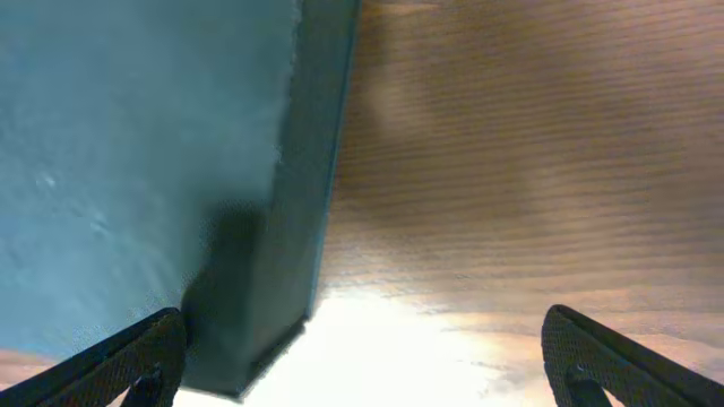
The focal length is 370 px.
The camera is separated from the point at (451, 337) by 0.171 m.
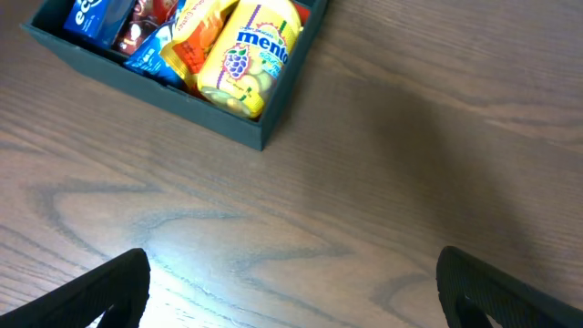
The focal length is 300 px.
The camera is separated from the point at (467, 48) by 0.348 m.
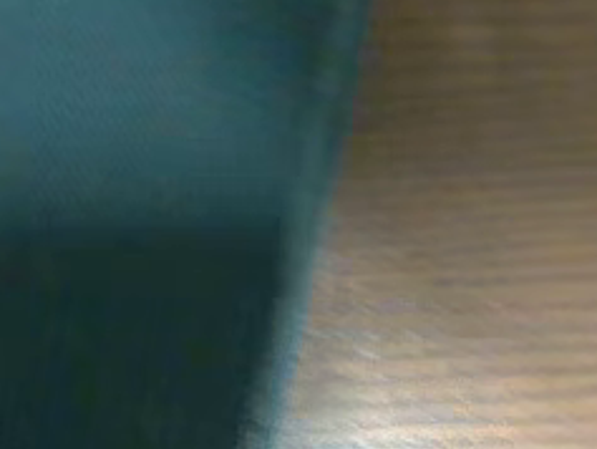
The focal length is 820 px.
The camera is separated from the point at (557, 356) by 0.188 m.
